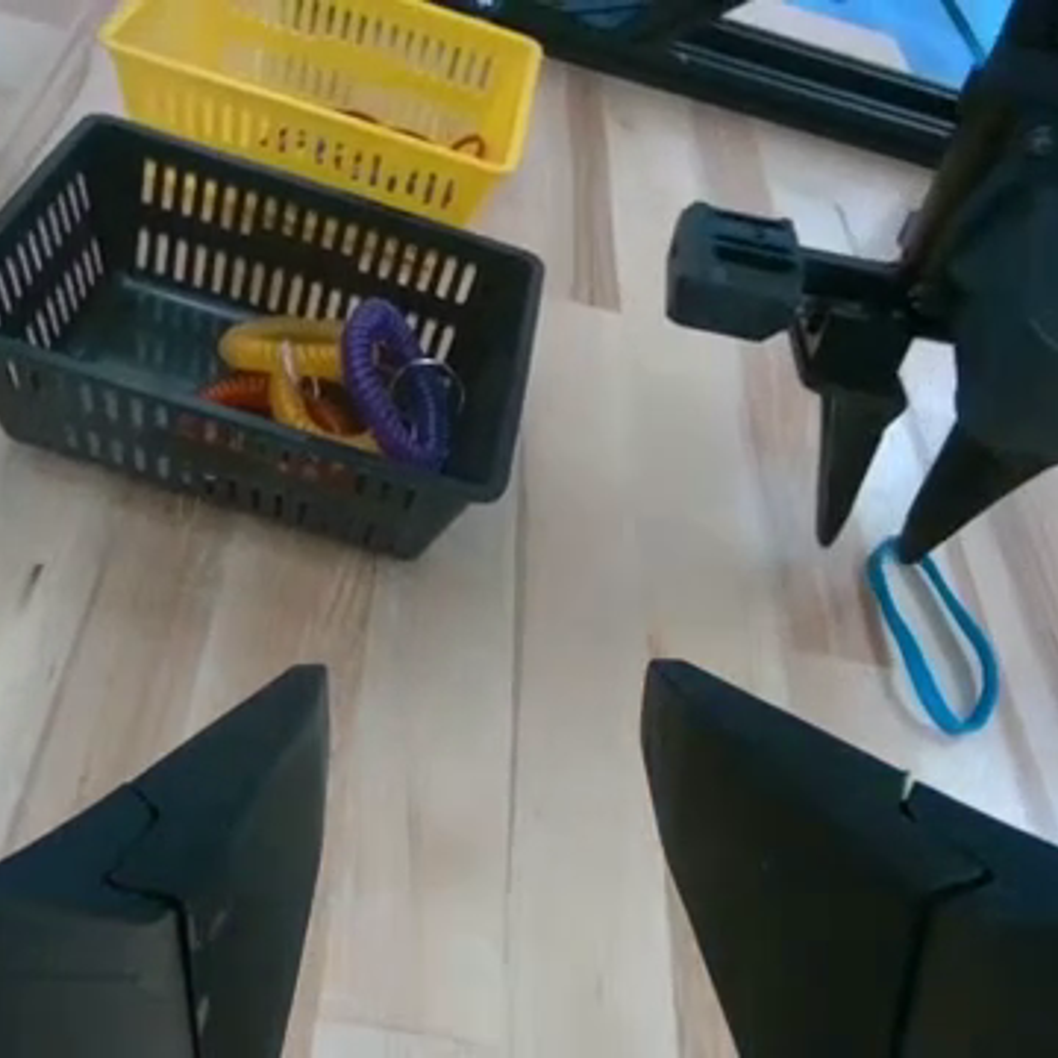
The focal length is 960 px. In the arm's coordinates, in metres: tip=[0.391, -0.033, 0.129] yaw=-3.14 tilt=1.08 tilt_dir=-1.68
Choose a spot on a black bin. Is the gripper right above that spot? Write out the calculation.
Black bin: at (236, 333)
Where the gripper would land: (326, 1021)
Error right in the image ≈ -0.047 m
Error up in the image ≈ 0.193 m
Image right, in the arm's axes = (cos(yaw), sin(yaw)) = (cos(-3.14), sin(-3.14)) = (-1.000, -0.002)
Image up, in the arm's axes = (-sin(yaw), cos(yaw)) = (0.002, -1.000)
Move = error right · image right + error up · image up = -0.047 · (-1.000, -0.002) + 0.193 · (0.002, -1.000) = (0.047, -0.193) m
Target = tip + move = (0.391, -0.033) + (0.047, -0.193) = (0.438, -0.226) m
Distance to move = √(0.047² + (-0.193)²) = 0.199 m
Lined up (within 0.02 m)? 0.199 ≥ 0.02, so no
